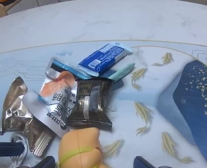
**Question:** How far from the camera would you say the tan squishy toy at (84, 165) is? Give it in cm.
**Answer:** Roughly 12.6cm.

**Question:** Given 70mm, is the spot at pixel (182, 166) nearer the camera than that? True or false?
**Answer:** false

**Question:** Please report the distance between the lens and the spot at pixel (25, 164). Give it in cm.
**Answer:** I'd say 18.7cm.

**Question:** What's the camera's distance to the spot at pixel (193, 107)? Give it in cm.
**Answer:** The depth is 22.2cm.

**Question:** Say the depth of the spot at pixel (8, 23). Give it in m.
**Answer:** Maybe 0.566m.

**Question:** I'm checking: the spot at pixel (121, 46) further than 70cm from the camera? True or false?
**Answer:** false

